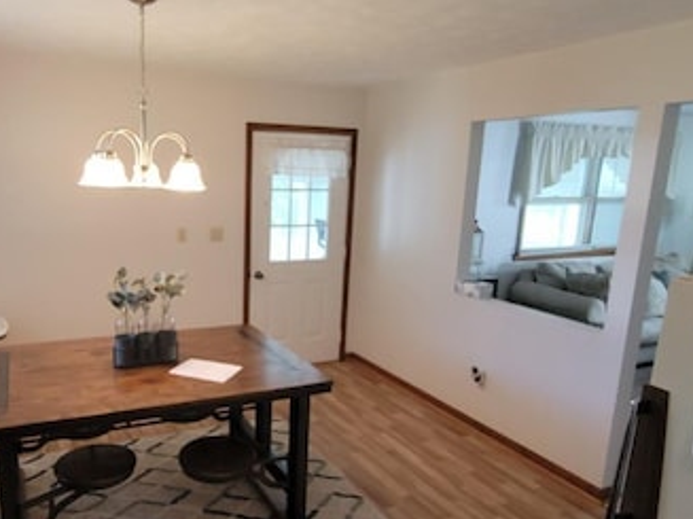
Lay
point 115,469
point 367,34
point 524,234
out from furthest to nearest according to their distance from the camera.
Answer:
point 524,234, point 367,34, point 115,469

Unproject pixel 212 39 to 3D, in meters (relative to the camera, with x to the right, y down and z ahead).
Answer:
(-0.74, -1.19, 2.97)

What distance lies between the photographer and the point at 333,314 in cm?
507

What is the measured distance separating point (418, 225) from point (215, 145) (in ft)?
5.42

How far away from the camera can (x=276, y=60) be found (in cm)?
355

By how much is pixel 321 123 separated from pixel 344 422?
2.41 metres

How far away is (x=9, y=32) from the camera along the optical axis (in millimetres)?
2783

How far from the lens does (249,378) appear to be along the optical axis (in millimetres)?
2360

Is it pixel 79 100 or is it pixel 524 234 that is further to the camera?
pixel 524 234

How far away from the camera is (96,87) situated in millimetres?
3635

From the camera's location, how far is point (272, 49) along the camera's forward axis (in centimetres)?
325

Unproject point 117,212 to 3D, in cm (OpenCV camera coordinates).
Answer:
(-170, -35, 385)

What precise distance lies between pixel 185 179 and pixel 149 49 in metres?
1.42

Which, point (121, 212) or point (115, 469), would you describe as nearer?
point (115, 469)

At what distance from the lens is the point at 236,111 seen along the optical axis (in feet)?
13.9

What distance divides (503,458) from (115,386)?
2422 millimetres

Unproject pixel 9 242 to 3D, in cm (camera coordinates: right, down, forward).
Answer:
(-235, -13, 349)

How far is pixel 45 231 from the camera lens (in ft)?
11.8

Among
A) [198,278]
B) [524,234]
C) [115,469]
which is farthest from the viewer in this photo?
[524,234]

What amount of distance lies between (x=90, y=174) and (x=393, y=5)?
4.78ft

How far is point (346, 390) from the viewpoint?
14.3 feet

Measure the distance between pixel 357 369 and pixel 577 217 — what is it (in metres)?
2.58
